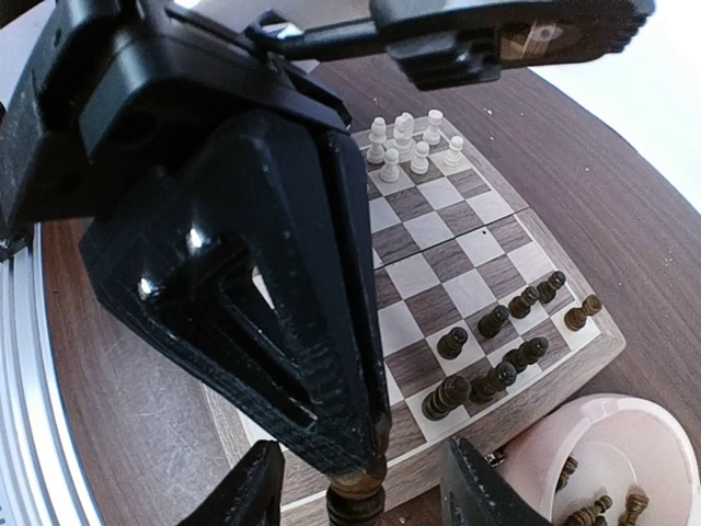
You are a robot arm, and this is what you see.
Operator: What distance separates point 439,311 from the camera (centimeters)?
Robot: About 24.3cm
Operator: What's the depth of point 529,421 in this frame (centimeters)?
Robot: About 20.3cm
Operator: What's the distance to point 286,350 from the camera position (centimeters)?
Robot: About 9.9cm
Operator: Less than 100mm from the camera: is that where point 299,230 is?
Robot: Yes
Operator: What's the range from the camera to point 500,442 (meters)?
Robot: About 0.196m
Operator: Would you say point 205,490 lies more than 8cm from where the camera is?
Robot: Yes
